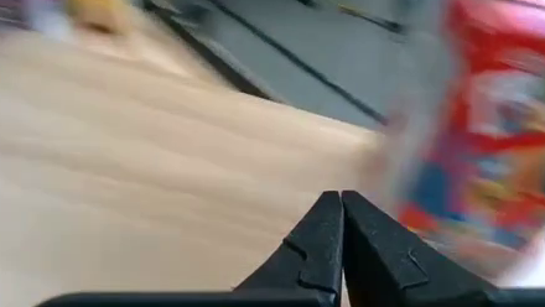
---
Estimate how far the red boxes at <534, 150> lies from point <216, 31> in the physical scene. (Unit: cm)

About 264.6 cm apart.

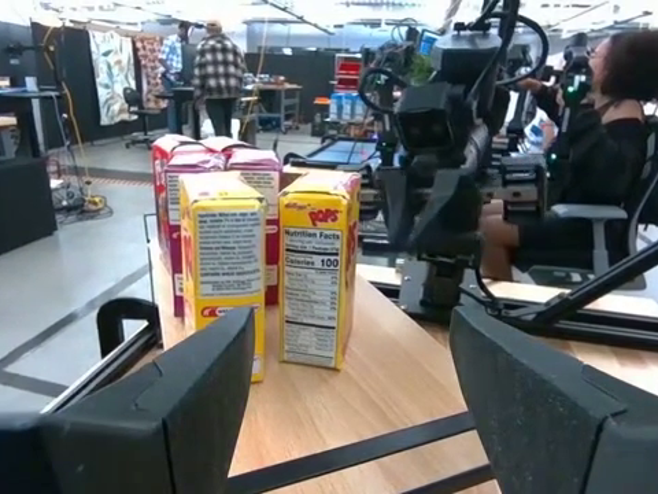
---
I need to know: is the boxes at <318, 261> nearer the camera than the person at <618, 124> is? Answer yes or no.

yes

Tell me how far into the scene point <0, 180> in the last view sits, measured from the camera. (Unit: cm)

It's roughly 275.3 cm from the lens.

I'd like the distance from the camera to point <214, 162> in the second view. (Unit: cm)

It's about 33.3 cm away.

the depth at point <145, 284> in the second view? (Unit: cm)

That's 259.9 cm.

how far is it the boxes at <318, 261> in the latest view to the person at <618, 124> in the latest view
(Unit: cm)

Estimated: 187.5 cm.

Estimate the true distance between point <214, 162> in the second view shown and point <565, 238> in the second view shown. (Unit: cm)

I get 177.0 cm.

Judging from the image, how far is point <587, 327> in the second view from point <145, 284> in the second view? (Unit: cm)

Approximately 244.6 cm.

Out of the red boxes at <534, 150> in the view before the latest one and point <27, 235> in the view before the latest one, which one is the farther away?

The farther one is point <27, 235> in the view before the latest one.

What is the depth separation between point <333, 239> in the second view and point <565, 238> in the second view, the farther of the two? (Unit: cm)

It's 150.6 cm deeper.

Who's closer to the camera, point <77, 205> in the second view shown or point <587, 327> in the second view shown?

point <587, 327> in the second view shown

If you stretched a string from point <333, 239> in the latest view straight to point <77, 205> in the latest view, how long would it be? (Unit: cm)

Just about 393.1 cm.

